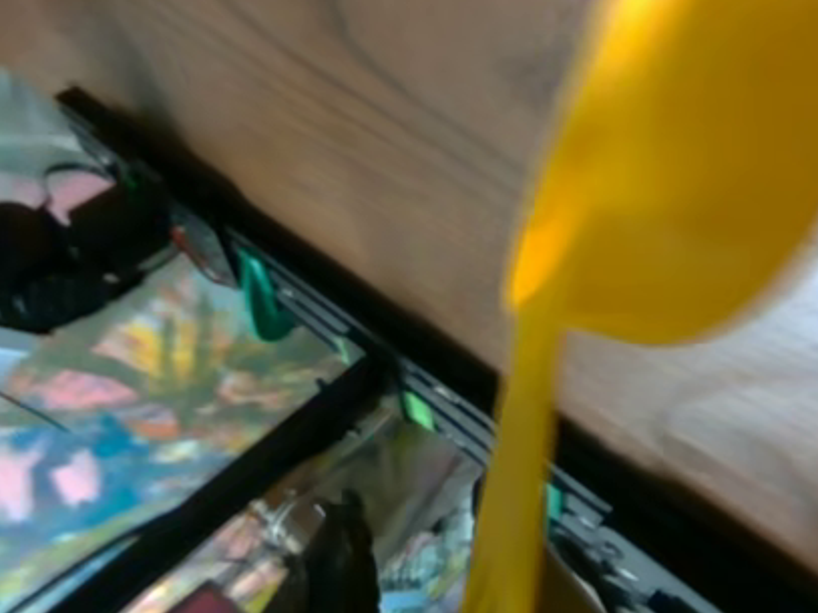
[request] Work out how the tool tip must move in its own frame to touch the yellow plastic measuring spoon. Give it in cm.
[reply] 7.1 cm right; 6.2 cm up; 7.8 cm forward
